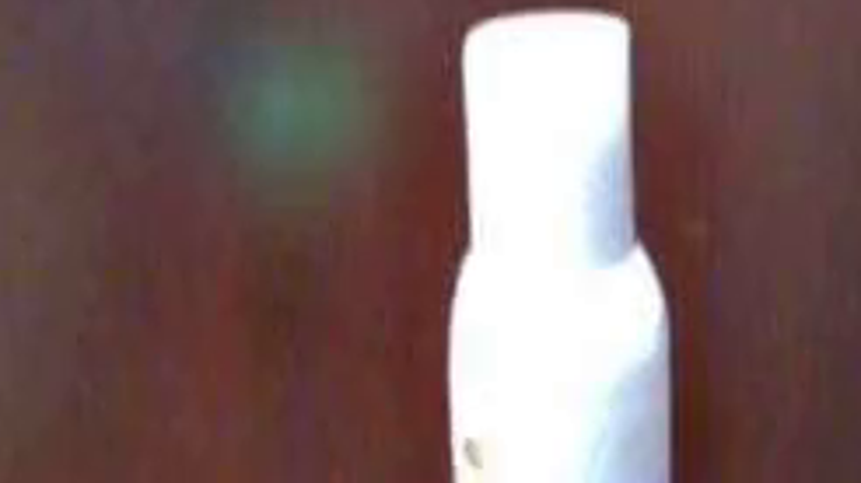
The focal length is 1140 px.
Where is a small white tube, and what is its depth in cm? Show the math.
Position in the image: (561, 372)
Edge pixels: (449, 374), (670, 374)
Span in the image = 670 − 449 = 221 px
Real span ≈ 3.9 cm
Distance = focal length × real span / span in the image = 1140 × 3.9 / 221 = 20.1 cm
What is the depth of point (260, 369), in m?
0.51
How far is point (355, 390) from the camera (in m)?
0.52
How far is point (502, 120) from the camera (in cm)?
19.2
